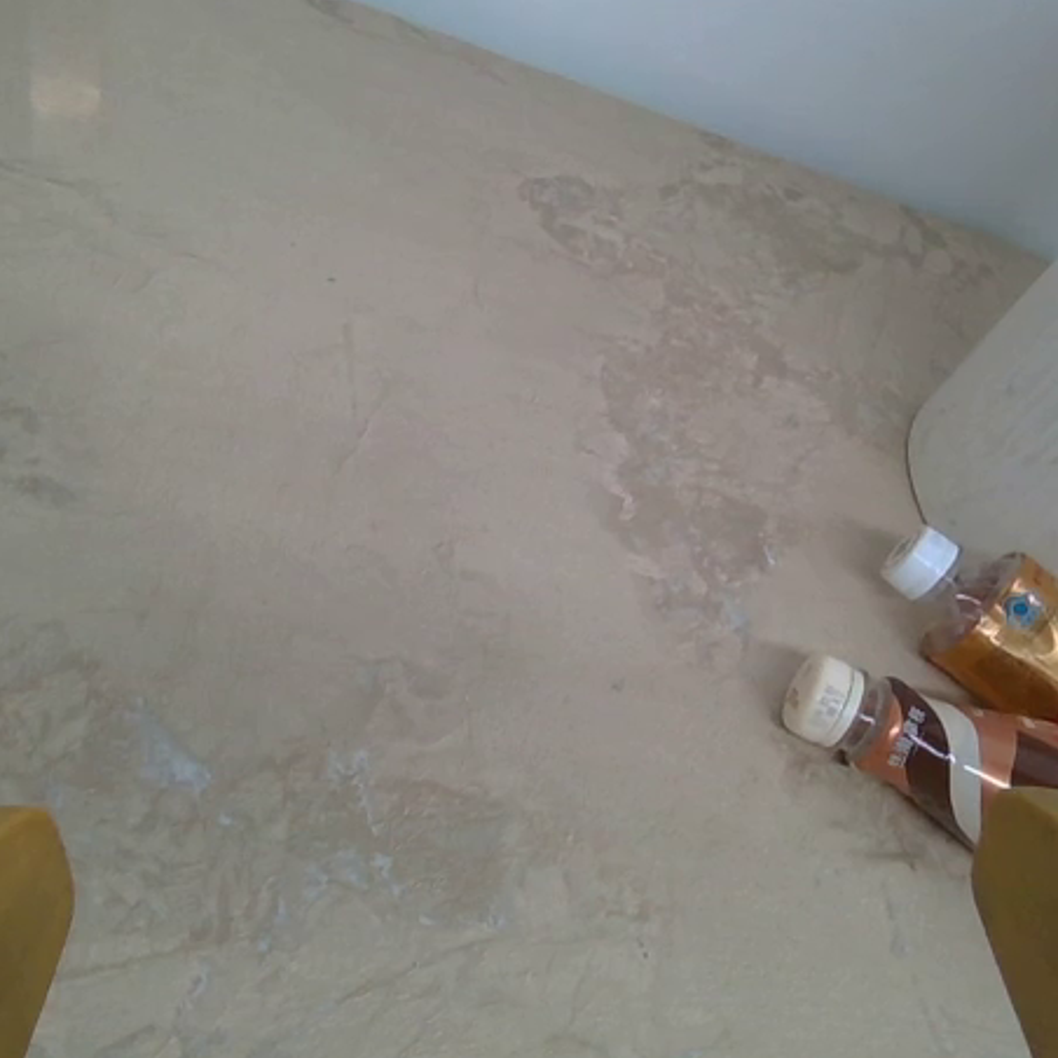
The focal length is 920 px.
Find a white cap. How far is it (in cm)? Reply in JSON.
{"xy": [918, 565], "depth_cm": 38.6}
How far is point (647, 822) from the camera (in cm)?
30.9
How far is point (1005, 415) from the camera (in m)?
0.422
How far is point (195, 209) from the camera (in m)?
0.402
